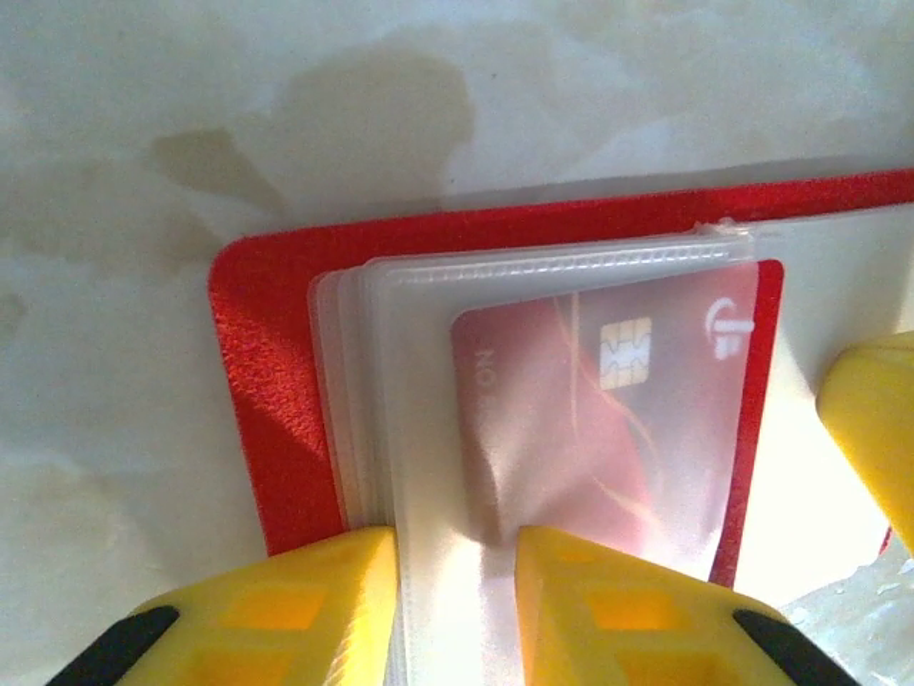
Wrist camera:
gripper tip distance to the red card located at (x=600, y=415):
3 centimetres
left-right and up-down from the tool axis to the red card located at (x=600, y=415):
2 centimetres right, 2 centimetres up
